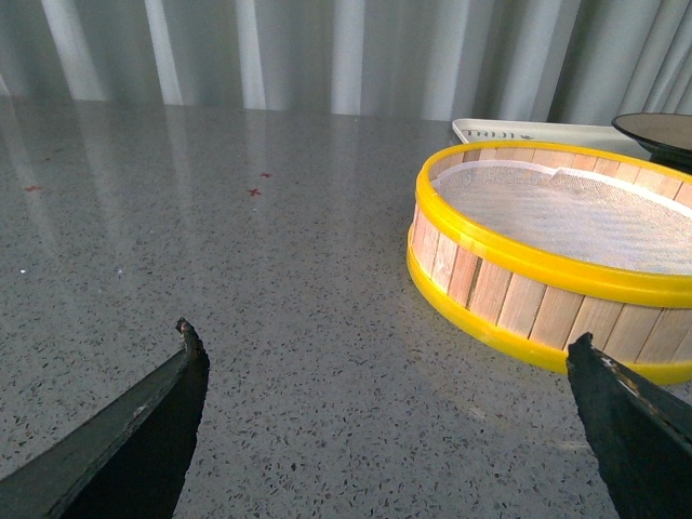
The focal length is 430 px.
gripper pushed 17cm where it points... still short of the steamer basket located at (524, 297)? (yes/no)
no
How should I move, left or right, to get my gripper in line with the steamer basket?
Right, that's it.
